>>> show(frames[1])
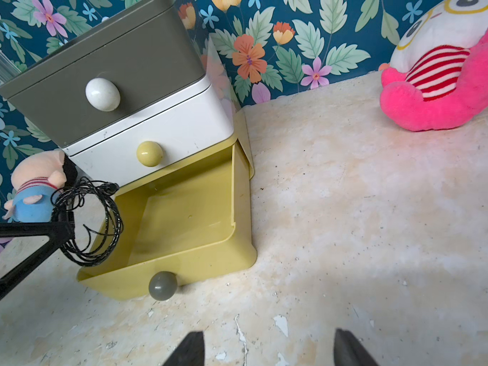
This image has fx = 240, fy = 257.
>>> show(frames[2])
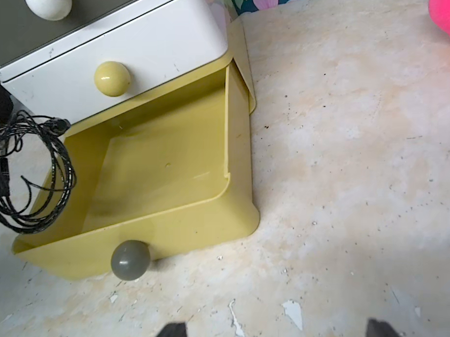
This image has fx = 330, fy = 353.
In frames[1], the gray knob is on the left.
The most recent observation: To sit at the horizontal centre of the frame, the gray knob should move right.
